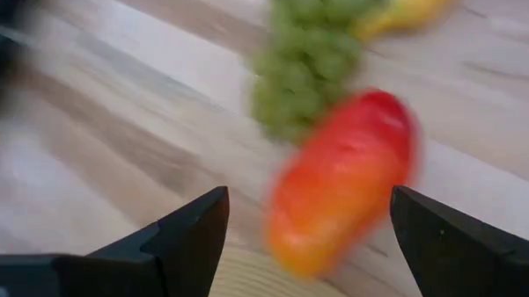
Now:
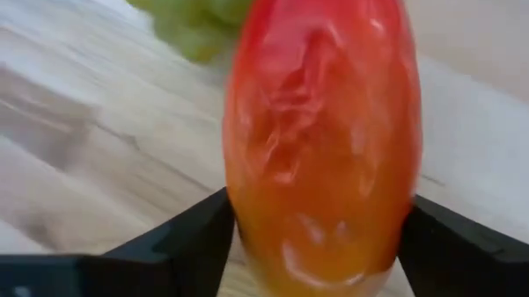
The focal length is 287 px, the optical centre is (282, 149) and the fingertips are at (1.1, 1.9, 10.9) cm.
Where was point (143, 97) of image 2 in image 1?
[233, 151]
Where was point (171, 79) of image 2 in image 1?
[252, 141]
